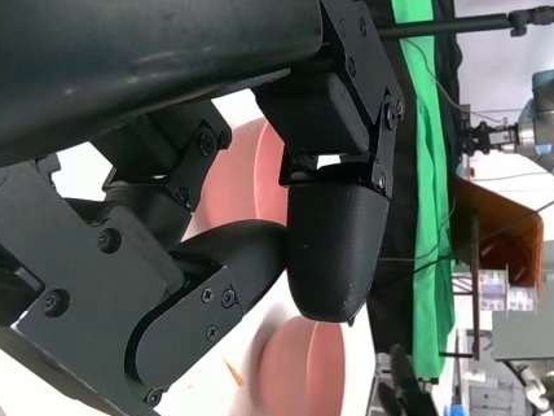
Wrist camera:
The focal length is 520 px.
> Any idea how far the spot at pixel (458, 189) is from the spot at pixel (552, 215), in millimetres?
1121mm
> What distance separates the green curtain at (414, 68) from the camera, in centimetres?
88.6cm
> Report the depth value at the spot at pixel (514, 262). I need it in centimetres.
115.0cm
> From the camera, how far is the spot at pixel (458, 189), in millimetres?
1344mm
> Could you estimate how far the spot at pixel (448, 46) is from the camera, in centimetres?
118.8cm
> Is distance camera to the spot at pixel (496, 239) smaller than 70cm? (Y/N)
N
